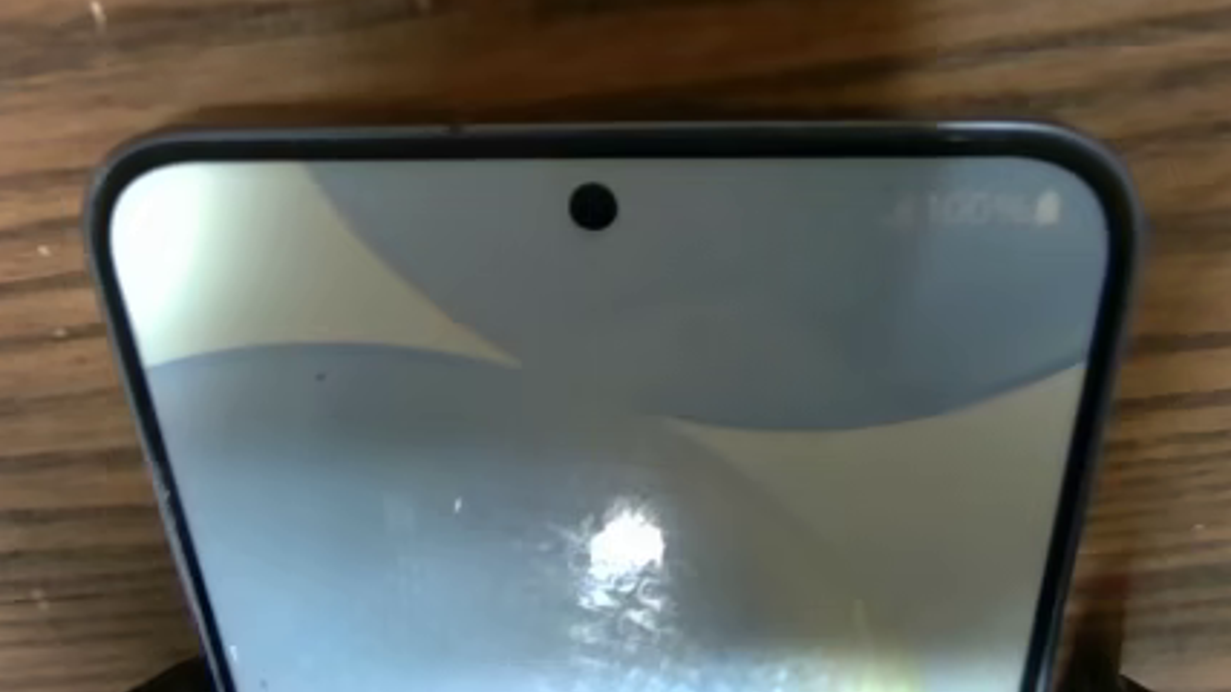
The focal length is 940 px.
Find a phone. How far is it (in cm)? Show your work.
Pixel: (618, 399)
Opposite edges: (165, 511), (1079, 511)
Apparent span = 1079 - 165 = 914 px
True span: about 7.9 cm
Depth = focal length * true span / apparent span = 940 * 7.9 / 914 = 8.1 cm
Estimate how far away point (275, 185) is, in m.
0.07
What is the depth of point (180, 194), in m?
0.07
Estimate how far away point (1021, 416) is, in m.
0.07
